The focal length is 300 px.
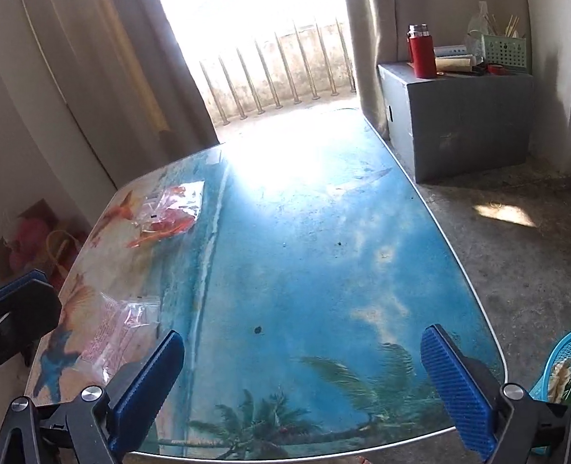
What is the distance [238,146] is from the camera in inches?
22.50

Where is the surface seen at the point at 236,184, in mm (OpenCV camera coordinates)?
(-76, -73, 456)

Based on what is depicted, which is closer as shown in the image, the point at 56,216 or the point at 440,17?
the point at 440,17

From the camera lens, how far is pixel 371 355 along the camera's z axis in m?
0.21

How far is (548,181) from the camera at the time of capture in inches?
32.70

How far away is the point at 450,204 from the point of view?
0.92m

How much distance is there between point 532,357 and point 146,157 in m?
1.55

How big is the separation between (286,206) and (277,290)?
0.420 ft

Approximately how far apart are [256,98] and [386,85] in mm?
1361

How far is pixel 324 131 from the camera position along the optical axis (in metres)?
0.51

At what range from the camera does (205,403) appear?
21.3 centimetres

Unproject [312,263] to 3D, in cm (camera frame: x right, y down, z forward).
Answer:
(2.7, 3.1, 29.3)

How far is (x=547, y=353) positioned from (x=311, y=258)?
0.67 m

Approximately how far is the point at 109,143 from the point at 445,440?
1.61 metres

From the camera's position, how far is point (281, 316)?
25.9 cm

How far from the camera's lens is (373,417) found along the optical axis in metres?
0.17

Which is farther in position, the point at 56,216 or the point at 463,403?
the point at 56,216

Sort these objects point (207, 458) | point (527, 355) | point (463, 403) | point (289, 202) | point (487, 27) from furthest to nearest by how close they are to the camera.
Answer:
point (487, 27)
point (527, 355)
point (289, 202)
point (207, 458)
point (463, 403)

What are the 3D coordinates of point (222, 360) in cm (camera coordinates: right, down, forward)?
(-5.6, 11.1, 24.1)

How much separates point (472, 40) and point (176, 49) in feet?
3.56

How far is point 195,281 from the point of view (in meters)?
0.33

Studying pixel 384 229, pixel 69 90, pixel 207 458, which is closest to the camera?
pixel 207 458

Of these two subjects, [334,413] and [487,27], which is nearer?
[334,413]
